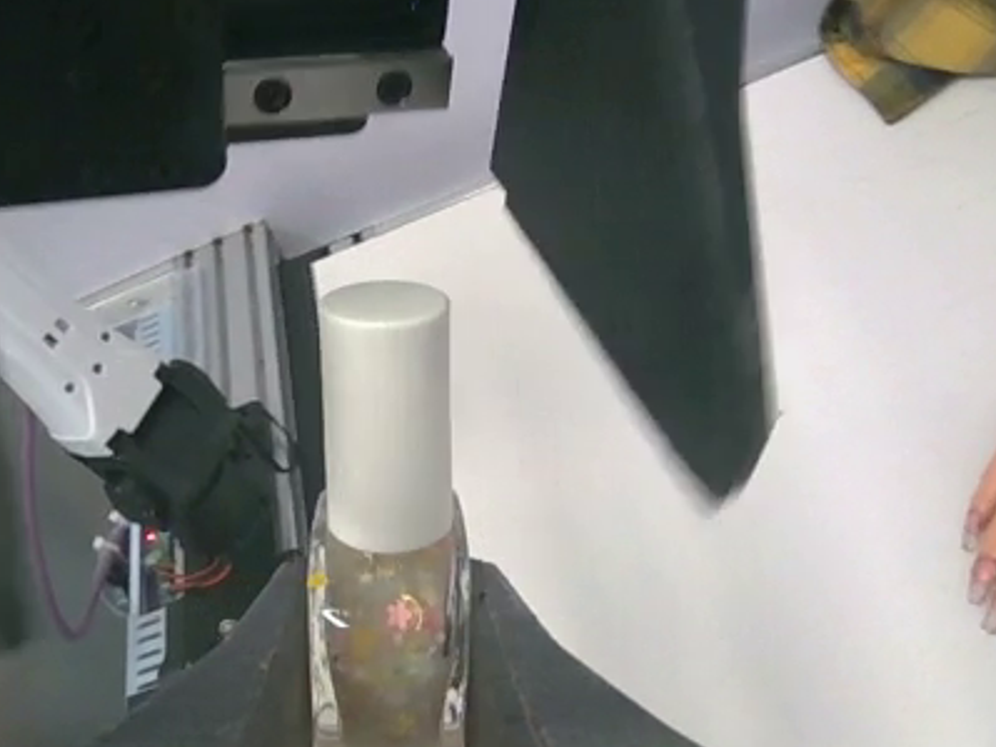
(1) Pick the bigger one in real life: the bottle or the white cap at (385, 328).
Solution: The bottle
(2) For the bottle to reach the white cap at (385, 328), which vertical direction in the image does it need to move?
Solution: Up
